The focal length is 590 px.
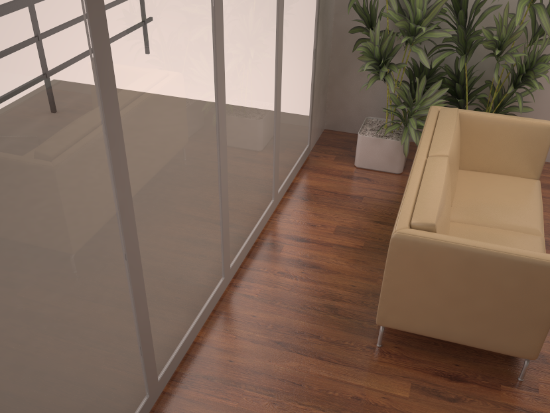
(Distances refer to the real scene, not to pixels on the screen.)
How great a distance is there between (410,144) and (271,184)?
6.25ft

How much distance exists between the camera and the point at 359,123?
581 cm

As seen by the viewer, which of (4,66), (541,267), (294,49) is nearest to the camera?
(4,66)

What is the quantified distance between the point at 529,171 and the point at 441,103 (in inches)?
35.7

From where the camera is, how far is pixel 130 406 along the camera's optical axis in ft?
8.80

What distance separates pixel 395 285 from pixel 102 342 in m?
1.56

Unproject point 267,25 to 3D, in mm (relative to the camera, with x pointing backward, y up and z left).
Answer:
(-3665, 1085, 45)

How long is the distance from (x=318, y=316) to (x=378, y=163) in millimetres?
2013

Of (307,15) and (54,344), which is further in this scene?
(307,15)

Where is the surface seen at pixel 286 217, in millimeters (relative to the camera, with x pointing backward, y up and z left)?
(-4545, -87, -92)

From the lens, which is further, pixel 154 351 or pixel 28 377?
pixel 154 351

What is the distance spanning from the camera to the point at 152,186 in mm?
2540

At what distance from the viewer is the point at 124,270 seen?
7.92ft

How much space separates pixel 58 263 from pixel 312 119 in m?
3.70

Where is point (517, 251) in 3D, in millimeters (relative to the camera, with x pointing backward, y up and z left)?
(-2847, -218, -1165)

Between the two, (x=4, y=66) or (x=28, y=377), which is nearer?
(x=4, y=66)

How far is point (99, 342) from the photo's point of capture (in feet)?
7.57

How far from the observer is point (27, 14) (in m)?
1.65

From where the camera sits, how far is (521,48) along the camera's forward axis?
5057 millimetres

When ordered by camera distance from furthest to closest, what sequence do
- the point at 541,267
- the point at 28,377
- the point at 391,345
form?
the point at 391,345, the point at 541,267, the point at 28,377

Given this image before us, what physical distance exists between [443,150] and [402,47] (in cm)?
196

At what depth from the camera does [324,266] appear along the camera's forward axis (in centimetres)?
402

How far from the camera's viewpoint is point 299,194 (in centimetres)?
484
